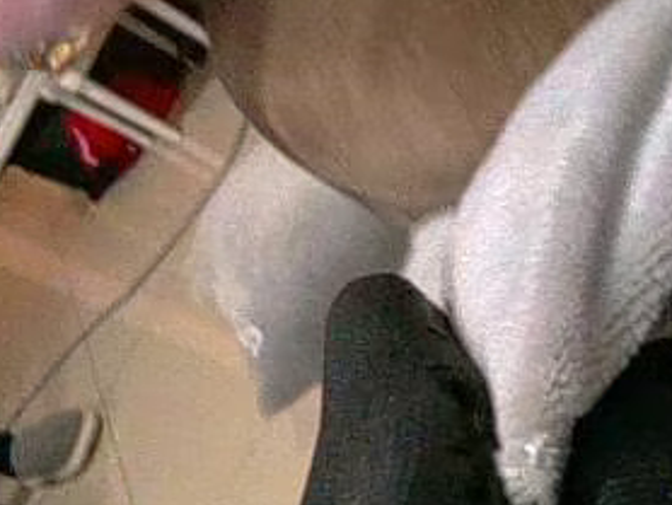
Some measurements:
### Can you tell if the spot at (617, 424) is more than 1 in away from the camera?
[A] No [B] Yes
B

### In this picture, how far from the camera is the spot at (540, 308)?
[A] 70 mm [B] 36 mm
A

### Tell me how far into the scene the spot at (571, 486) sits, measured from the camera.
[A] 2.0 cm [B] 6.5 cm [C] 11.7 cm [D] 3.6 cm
B

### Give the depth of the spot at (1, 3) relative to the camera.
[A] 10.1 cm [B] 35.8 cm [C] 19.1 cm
B

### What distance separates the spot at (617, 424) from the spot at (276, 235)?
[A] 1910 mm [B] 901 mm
B

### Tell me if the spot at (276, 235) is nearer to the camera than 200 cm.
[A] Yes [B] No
A

